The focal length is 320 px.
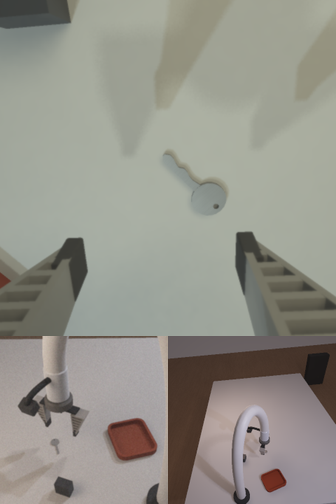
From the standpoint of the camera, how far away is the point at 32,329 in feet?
0.335

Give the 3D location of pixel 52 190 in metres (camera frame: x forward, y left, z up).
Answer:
(0.220, 0.077, -0.015)

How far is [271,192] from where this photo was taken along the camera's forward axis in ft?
0.727

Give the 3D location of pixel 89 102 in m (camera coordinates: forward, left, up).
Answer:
(0.203, 0.049, 0.040)

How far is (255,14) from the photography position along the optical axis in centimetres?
18.8

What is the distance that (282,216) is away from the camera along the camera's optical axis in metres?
0.227

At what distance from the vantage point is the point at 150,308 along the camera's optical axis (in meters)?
0.250

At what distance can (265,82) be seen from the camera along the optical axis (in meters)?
0.199

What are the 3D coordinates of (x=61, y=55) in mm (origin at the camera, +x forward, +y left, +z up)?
(195, 63, 67)

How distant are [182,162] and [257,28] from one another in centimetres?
9.4

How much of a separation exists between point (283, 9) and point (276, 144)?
81 millimetres

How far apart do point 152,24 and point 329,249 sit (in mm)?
199

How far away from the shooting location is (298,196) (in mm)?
223

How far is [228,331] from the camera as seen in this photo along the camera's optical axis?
258 millimetres

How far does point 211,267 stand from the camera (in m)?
0.240
